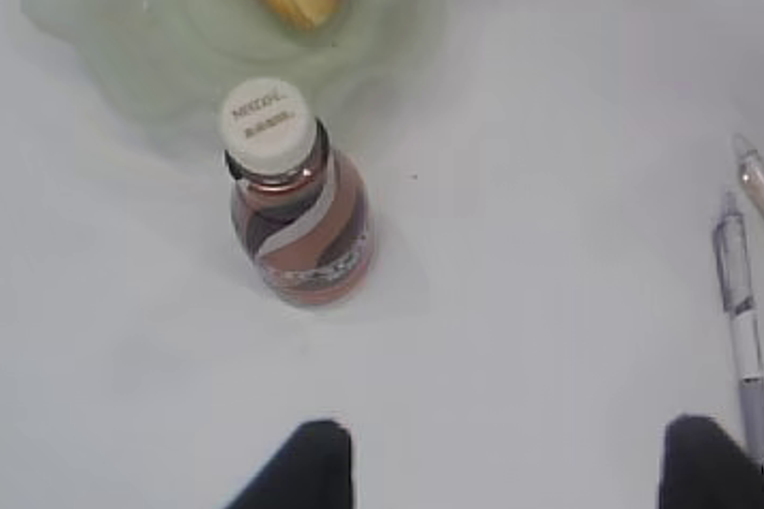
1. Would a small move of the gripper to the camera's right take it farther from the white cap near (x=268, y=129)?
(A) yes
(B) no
A
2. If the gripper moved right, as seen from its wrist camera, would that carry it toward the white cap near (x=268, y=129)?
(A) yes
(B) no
B
